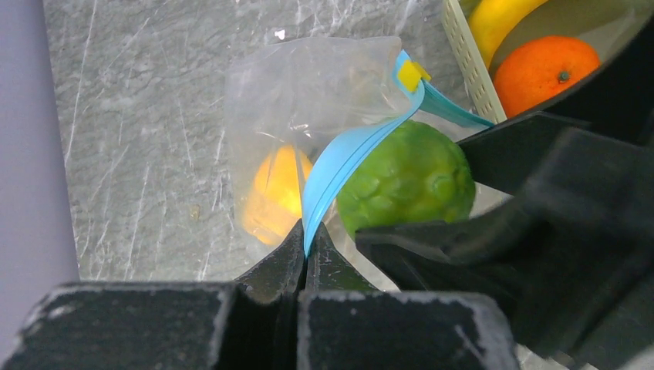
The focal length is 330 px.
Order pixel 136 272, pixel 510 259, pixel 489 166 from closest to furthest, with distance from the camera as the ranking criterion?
pixel 510 259, pixel 489 166, pixel 136 272

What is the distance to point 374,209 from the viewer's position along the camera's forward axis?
0.500 feet

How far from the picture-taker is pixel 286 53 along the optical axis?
1.174 feet

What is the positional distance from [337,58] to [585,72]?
0.211 metres

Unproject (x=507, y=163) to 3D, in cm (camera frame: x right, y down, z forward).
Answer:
(9.1, -1.2, 16.5)

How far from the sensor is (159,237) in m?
0.408

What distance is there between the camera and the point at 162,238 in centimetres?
40.7

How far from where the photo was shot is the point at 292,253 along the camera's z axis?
10.2 centimetres

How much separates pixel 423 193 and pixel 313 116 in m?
0.231

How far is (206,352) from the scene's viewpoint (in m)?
0.030

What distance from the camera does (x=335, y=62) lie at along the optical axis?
1.130ft

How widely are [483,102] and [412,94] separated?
0.139 metres

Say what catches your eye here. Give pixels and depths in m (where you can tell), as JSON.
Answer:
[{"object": "yellow-orange pepper", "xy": [274, 193]}, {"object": "pale perforated basket", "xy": [473, 73], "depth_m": 0.267}, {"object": "banana", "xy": [493, 18], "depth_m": 0.259}, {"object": "zip-top bag", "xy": [308, 85], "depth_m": 0.352}, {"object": "orange-red round fruit", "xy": [543, 65], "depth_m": 0.244}, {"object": "zipper", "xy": [343, 154], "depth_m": 0.119}]

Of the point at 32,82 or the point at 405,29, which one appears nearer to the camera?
the point at 405,29

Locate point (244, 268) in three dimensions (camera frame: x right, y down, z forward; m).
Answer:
(-0.093, 0.094, 0.383)

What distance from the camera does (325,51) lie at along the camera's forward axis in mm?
347

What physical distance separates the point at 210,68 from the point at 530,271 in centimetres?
38.7

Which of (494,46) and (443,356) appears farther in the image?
(494,46)
